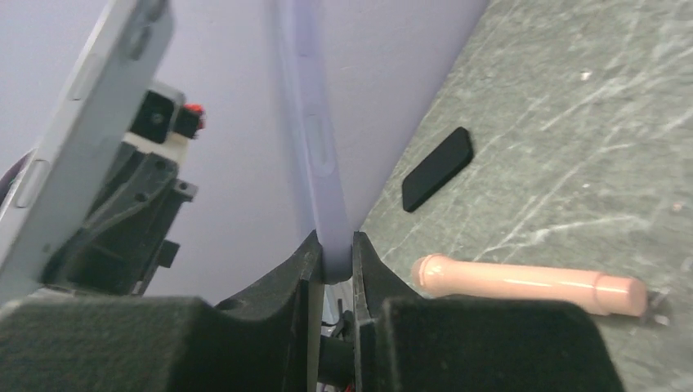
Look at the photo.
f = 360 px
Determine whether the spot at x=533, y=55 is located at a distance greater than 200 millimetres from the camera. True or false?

true

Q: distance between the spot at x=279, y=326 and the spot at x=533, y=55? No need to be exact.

524 millimetres

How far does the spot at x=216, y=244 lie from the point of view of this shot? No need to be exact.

721 millimetres

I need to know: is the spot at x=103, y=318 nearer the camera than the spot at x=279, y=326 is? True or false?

true

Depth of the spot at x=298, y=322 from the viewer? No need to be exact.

78 millimetres

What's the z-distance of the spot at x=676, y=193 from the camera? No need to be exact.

255 millimetres

